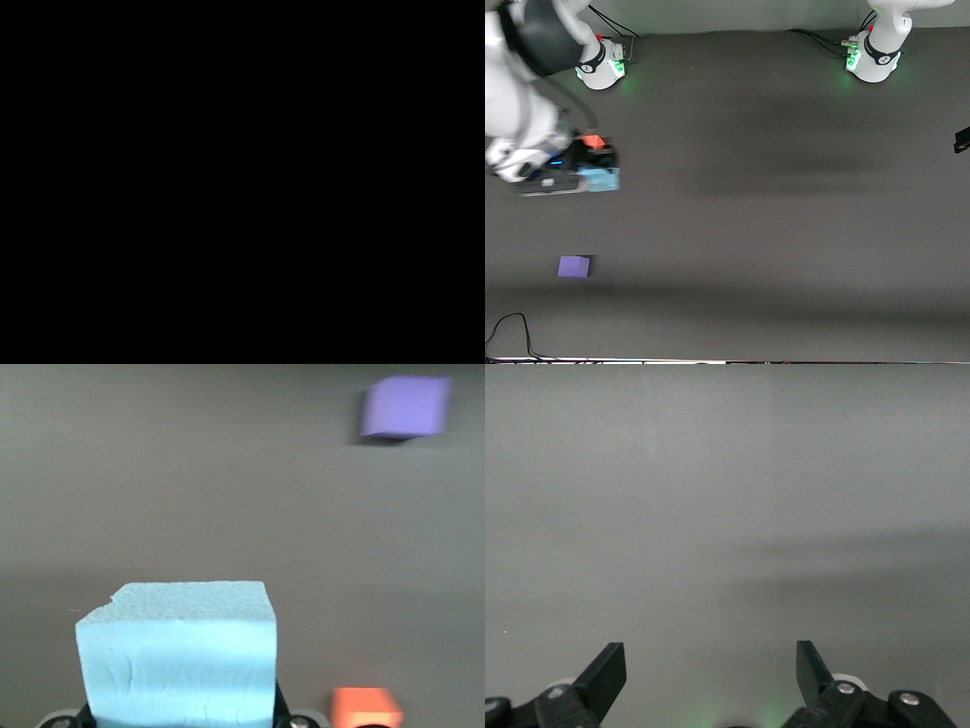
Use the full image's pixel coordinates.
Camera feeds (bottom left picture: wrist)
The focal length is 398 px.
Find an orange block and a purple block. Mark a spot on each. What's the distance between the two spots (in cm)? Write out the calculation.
Orange block: pixel (365, 708), depth ≈ 53.2 cm
Purple block: pixel (405, 407), depth ≈ 44.2 cm
Offset in the image plane ≈ 37.4 cm
Depth offset = 53.2 - 44.2 = 9.0 cm
Total distance = √(offset in the image plane² + depth offset²) = √(37.4² + 9.0²) = 38.5 cm
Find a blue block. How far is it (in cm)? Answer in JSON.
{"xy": [178, 650], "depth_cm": 11.7}
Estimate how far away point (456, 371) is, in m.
0.484
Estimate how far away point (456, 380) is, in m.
0.486
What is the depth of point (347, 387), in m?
0.495
